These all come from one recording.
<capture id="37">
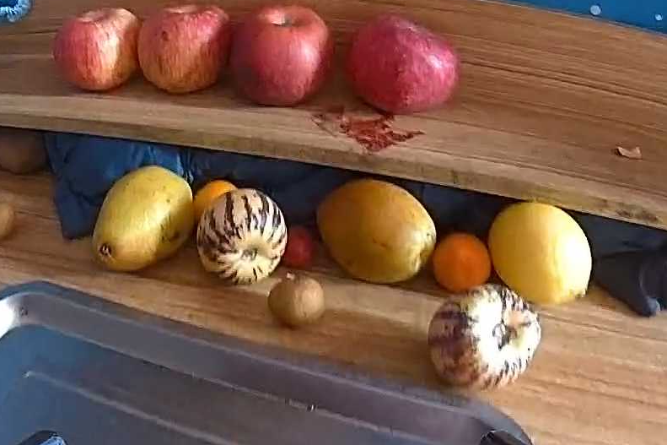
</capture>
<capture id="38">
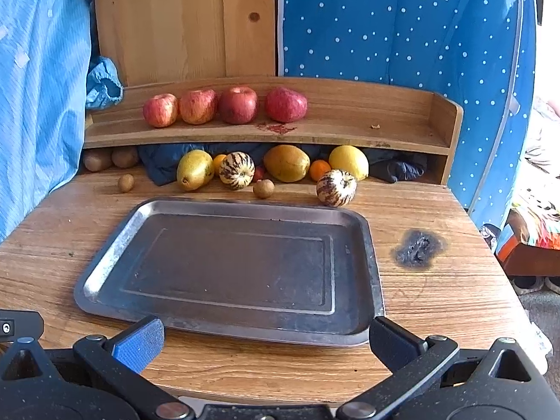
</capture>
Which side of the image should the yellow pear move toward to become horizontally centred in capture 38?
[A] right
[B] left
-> [A]
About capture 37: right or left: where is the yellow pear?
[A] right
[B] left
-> [B]
